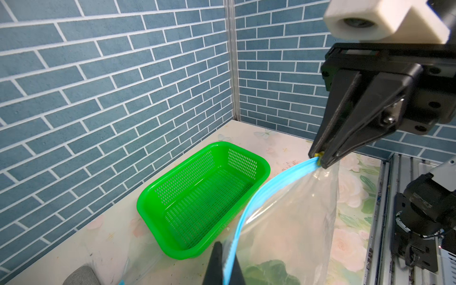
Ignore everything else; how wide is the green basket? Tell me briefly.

Looks like 35.5 cm.

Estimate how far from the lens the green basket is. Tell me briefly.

53.4 cm from the camera.

